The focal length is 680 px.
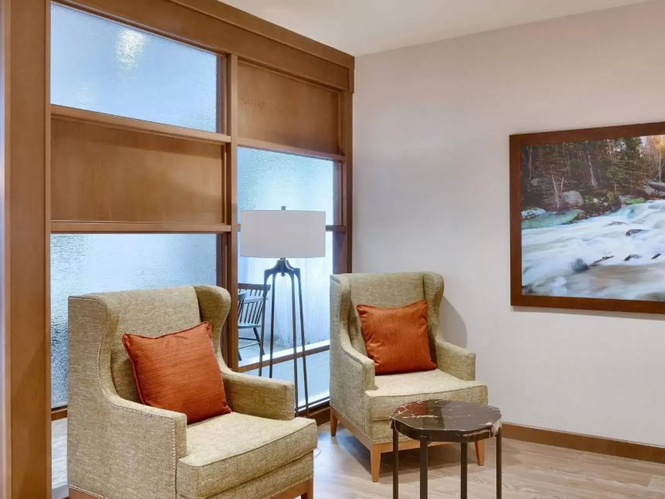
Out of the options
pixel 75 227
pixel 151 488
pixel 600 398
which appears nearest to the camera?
pixel 151 488

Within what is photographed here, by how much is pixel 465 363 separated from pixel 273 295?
1.20 metres

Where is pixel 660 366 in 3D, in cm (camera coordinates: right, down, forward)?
(182, 65, 373)

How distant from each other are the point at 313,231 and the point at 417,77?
158 cm

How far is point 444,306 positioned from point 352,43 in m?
1.86

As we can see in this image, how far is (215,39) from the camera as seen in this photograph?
3750 millimetres

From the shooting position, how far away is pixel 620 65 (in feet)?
12.6

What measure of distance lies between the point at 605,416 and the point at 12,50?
356cm

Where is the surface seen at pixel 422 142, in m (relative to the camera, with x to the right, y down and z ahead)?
(0.61, -0.72, 4.55)

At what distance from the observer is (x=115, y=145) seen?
10.8ft

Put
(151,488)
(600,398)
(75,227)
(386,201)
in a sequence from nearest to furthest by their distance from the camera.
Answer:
(151,488), (75,227), (600,398), (386,201)

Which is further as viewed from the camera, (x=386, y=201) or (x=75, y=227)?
(x=386, y=201)

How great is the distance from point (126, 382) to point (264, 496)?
75 centimetres

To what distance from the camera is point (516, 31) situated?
4163 millimetres

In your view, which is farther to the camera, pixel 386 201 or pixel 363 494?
pixel 386 201

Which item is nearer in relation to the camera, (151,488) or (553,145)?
(151,488)

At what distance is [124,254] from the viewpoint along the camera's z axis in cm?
334

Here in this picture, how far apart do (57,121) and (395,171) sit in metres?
2.34

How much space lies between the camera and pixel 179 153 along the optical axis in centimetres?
361

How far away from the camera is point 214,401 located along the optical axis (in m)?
2.99

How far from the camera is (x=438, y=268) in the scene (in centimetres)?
447

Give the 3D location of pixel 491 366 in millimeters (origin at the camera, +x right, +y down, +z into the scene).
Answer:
(1014, 743, 4278)

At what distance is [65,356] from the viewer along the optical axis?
10.2 ft
